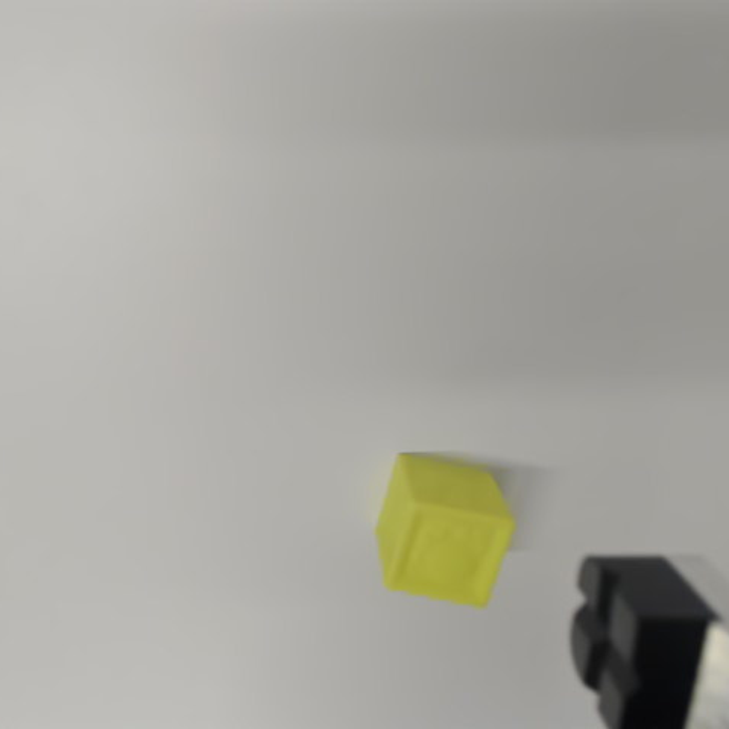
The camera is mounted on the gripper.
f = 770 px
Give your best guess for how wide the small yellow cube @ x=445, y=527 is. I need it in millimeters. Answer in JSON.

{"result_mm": 70}

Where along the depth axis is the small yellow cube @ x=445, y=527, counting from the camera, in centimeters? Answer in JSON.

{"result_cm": 39.3}

